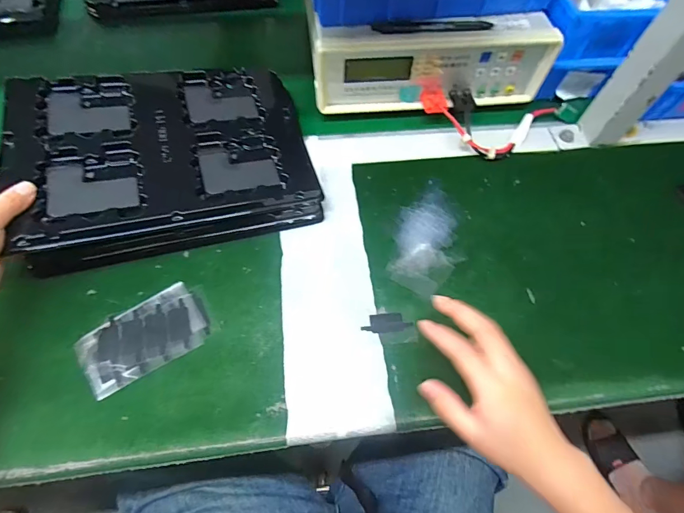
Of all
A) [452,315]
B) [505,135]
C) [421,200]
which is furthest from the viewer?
[505,135]

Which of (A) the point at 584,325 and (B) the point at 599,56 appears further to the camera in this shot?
(B) the point at 599,56

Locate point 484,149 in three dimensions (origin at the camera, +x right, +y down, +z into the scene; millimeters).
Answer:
(175, -131, 465)

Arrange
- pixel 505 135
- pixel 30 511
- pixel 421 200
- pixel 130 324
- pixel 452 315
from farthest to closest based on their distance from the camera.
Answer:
pixel 30 511, pixel 505 135, pixel 421 200, pixel 130 324, pixel 452 315

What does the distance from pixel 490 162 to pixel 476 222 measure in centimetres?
9.4

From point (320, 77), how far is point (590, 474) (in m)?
0.46

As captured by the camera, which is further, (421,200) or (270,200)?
(421,200)

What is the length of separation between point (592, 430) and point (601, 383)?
83.9 cm

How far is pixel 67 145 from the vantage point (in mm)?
380

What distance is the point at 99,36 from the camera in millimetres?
580

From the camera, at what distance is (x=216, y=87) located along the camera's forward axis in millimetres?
456

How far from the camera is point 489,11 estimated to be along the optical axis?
43.5 cm

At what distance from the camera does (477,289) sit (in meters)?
0.39

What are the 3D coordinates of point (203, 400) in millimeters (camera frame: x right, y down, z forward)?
(-122, 126, 333)

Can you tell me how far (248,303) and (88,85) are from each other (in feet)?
1.00

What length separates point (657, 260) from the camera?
0.41 metres

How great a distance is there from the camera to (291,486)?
535mm

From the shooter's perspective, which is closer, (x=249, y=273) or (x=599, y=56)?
(x=249, y=273)

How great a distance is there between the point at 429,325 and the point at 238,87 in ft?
1.20

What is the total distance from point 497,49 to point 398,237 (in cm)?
25.5

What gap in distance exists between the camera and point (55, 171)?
0.37 metres

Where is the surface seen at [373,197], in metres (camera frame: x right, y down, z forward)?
(0.037, -0.069, 0.443)

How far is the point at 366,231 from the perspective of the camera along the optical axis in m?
0.42
